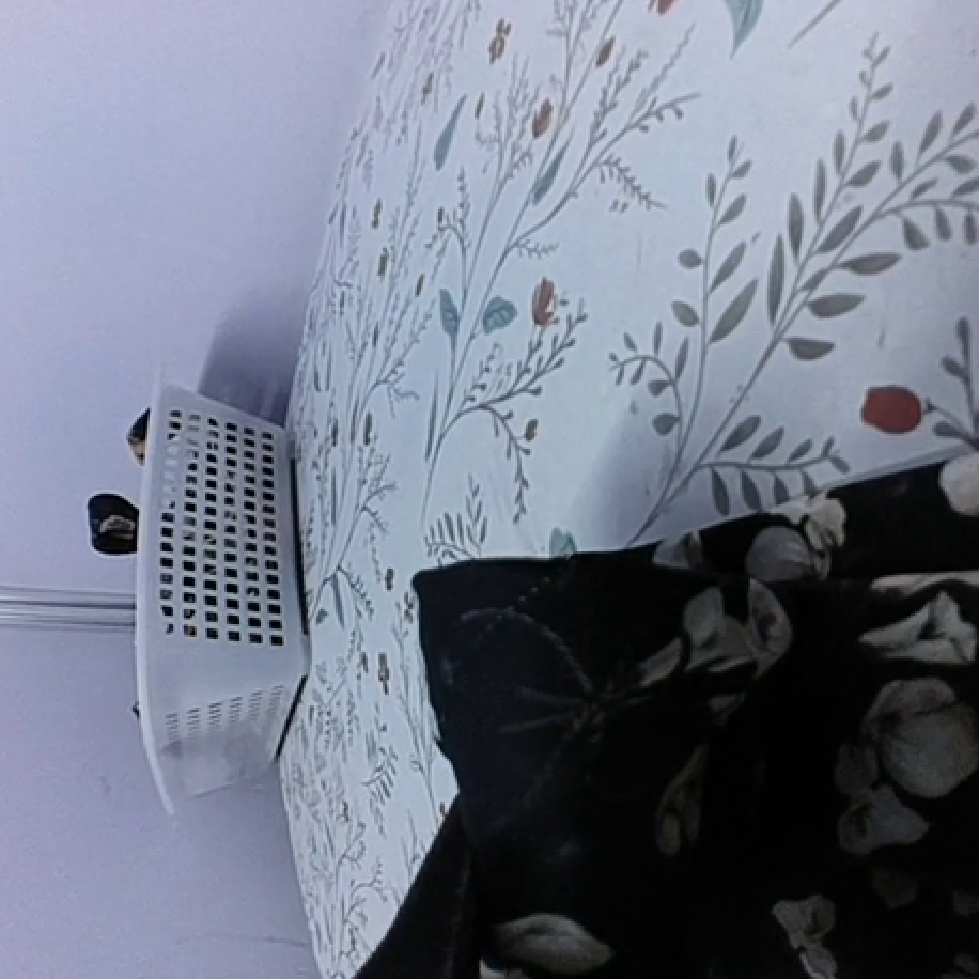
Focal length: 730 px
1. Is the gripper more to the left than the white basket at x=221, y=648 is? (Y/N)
N
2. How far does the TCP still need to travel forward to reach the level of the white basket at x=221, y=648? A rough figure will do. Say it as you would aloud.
twenty-three centimetres
